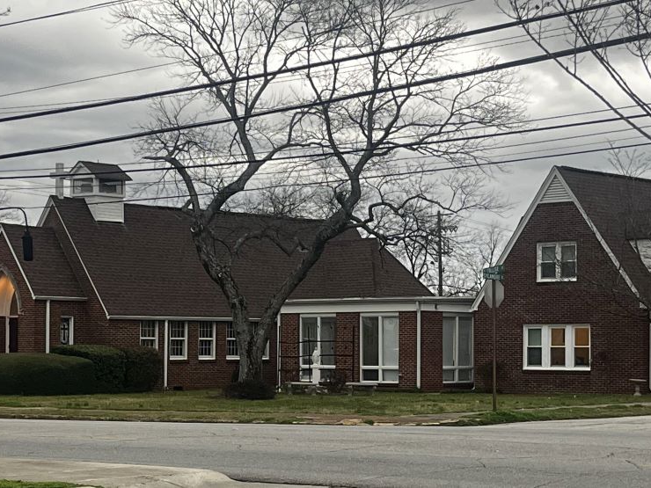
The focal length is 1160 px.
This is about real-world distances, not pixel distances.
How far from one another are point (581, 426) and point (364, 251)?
27351mm

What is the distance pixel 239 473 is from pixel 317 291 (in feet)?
114

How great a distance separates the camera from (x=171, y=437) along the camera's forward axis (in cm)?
2050

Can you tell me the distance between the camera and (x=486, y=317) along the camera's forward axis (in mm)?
42086

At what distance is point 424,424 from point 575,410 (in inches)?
210

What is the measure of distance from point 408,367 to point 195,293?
1070cm

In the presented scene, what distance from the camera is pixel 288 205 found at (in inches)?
1429

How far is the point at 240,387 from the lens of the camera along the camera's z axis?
3521cm

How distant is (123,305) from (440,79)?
90.9 feet

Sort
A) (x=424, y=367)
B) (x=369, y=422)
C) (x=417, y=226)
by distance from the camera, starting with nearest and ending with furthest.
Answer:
(x=369, y=422)
(x=417, y=226)
(x=424, y=367)

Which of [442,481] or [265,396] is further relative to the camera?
[265,396]

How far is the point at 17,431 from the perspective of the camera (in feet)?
75.0

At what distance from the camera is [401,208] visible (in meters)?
35.1

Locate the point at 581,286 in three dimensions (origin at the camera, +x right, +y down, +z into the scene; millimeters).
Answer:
(8733, 1443, 39472)

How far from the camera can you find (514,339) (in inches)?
1615

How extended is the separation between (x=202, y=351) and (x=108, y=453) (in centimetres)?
2966

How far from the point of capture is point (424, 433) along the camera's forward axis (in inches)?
828

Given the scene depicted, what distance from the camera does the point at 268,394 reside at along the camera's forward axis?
35825 millimetres

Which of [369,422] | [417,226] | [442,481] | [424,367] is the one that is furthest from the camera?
[424,367]

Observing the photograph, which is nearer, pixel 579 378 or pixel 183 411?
pixel 183 411

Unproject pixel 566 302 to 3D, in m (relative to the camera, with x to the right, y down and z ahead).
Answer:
(8.34, 2.04, 39.91)

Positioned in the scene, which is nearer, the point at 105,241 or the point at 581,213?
the point at 581,213

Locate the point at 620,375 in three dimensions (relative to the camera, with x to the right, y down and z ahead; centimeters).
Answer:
(982, 436, 3840)
